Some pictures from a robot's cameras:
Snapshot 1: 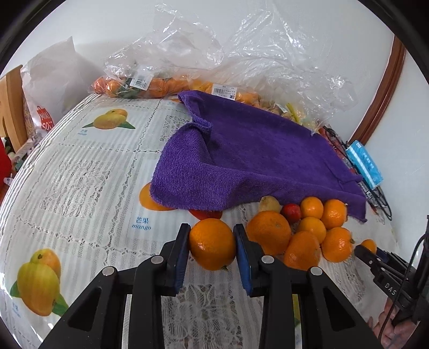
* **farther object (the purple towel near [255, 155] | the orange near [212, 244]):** the purple towel
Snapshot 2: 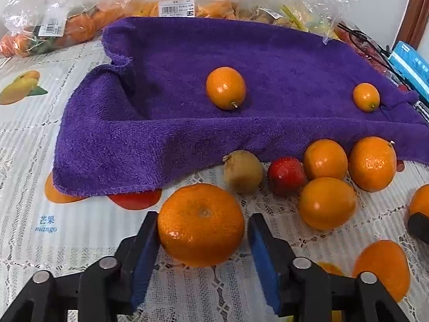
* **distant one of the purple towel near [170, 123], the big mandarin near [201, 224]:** the purple towel
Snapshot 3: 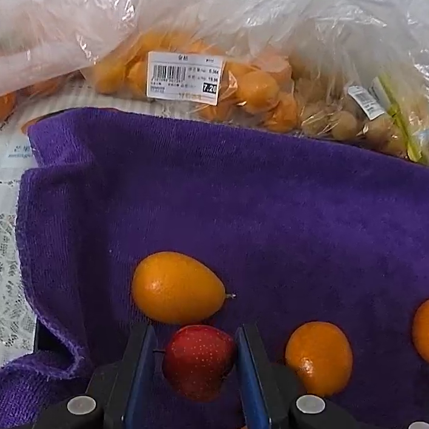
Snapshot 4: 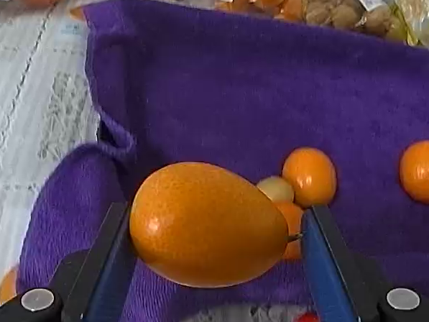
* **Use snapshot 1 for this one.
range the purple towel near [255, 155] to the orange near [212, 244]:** 17.4 centimetres
